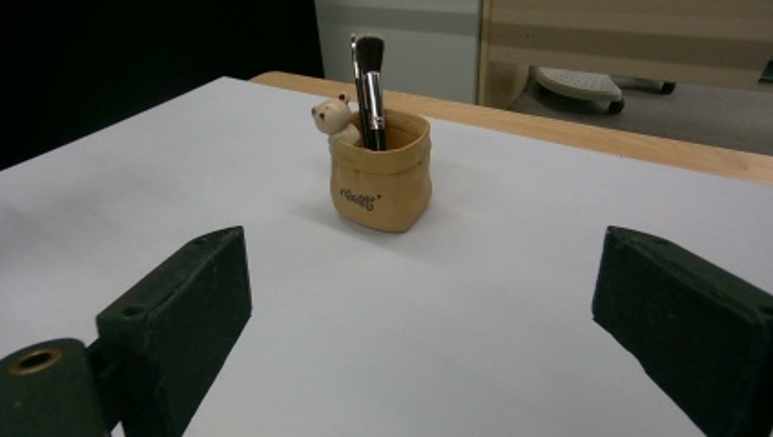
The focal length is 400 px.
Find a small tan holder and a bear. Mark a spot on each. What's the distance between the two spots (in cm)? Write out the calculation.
Small tan holder: at (380, 179), depth ≈ 28.6 cm
Bear: at (330, 113), depth ≈ 27.8 cm
Gap across the image ≈ 5.7 cm
Depth gap = 28.6 − 27.8 = 0.8 cm
Total distance = √(gap across the image² + depth gap²) = √(5.7² + 0.8²) = 5.8 cm
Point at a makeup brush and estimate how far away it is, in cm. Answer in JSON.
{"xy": [369, 44], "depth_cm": 31.1}
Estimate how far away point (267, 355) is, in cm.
24.2
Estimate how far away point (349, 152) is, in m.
0.285
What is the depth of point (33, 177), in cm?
44.5
